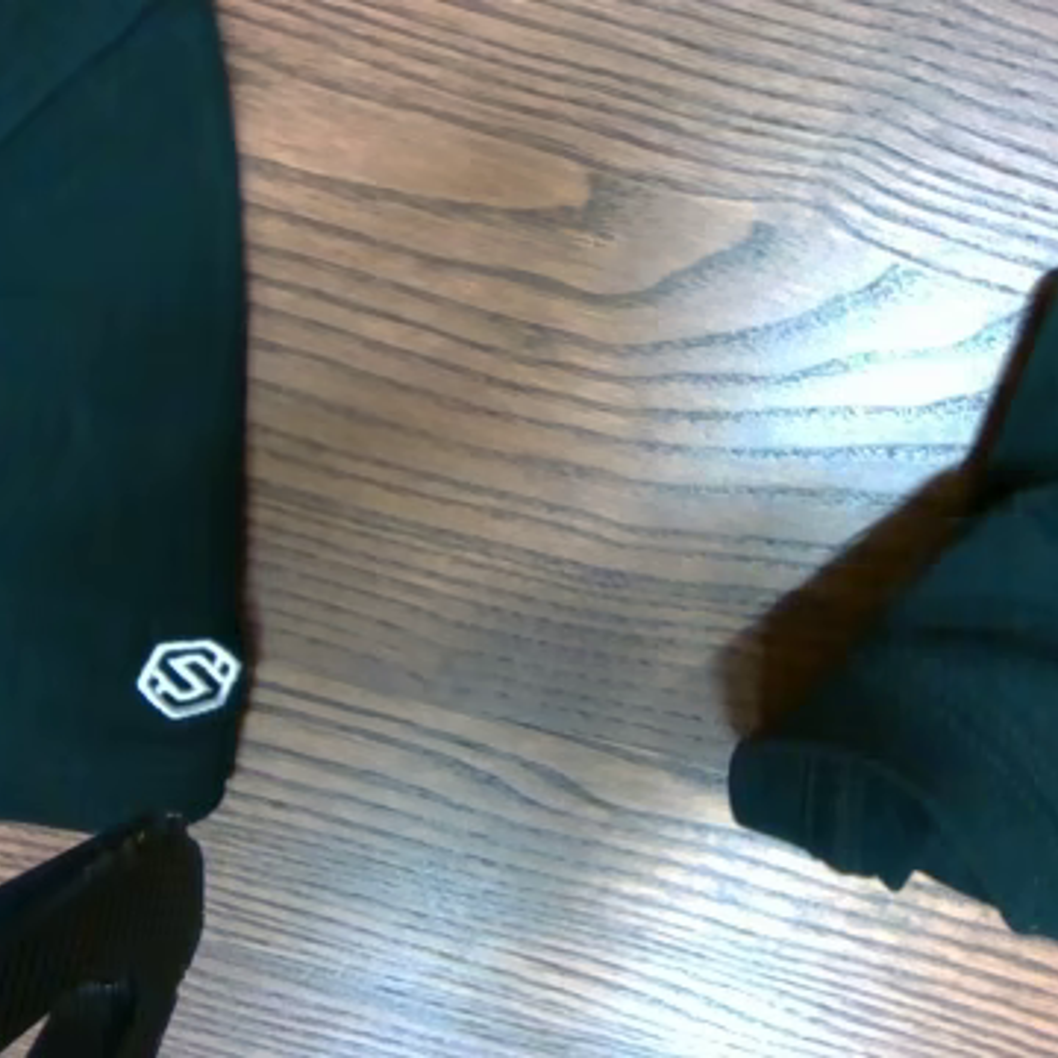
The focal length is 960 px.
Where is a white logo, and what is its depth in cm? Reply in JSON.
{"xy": [192, 674], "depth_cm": 20.2}
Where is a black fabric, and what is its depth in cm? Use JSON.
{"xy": [66, 307], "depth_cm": 19.8}
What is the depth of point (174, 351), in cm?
19.9
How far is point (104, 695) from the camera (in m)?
0.203
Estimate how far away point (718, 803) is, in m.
0.222
